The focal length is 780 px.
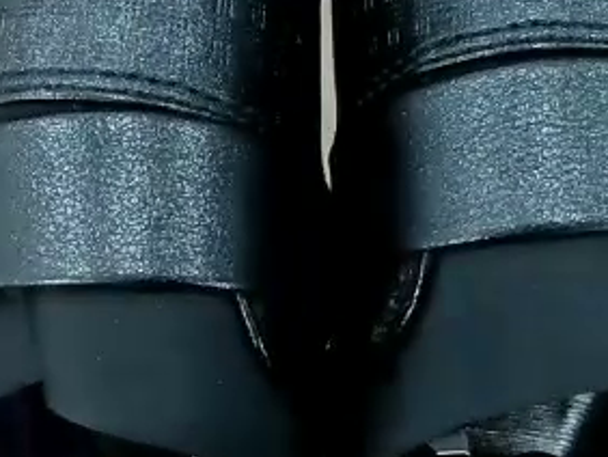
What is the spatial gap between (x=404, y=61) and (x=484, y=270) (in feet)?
0.10

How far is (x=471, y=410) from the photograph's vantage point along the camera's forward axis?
94mm

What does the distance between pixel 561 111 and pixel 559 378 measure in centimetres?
3.3

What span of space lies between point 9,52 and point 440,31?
5.6 cm

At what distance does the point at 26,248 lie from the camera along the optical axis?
3.51 inches

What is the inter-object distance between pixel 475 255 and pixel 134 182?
4.2 centimetres

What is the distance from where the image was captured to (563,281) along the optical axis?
0.09m

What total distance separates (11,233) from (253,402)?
3.6 cm

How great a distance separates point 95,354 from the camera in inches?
3.54

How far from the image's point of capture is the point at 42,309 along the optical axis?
91mm

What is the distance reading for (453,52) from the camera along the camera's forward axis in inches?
3.80

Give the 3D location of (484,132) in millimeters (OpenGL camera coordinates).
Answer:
(22, 12, -94)

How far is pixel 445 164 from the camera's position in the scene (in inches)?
3.77

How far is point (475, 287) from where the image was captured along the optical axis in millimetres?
94

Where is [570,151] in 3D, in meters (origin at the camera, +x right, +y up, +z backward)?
(0.032, 0.009, -0.091)

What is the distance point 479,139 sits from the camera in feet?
0.31

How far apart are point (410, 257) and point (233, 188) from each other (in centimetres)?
2.4

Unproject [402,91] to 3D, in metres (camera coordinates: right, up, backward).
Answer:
(0.013, 0.018, -0.101)
